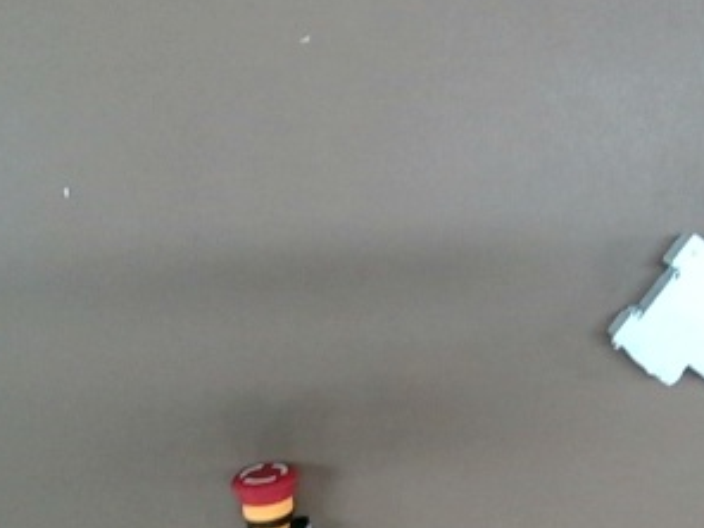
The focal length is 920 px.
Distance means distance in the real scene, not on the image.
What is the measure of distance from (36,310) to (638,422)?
36.3cm

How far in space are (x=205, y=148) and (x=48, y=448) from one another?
0.675 ft

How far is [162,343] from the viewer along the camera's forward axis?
0.57 meters

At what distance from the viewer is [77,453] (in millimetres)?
585

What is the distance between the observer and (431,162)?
20.99 inches

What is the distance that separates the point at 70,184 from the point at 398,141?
194 mm

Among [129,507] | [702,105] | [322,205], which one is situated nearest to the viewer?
[702,105]

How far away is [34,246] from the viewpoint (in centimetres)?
57.9

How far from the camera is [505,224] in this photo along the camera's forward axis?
0.53 meters

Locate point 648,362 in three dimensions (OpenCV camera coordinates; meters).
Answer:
(0.162, 0.054, 0.487)

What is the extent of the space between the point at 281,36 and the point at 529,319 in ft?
0.71

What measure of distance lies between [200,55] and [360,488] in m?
0.27

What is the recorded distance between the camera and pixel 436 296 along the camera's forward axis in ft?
1.77

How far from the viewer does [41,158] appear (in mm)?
574

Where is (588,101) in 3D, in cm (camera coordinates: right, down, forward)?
(13.5, -9.3, 51.4)

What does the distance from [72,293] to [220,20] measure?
183mm

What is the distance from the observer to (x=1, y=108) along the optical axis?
57.6 cm

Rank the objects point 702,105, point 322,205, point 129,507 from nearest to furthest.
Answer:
point 702,105 < point 322,205 < point 129,507

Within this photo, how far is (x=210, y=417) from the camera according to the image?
0.57 metres

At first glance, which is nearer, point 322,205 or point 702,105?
point 702,105

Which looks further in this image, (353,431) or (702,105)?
(353,431)

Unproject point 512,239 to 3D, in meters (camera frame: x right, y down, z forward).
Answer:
(0.093, -0.014, 0.528)

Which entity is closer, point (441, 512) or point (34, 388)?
point (441, 512)
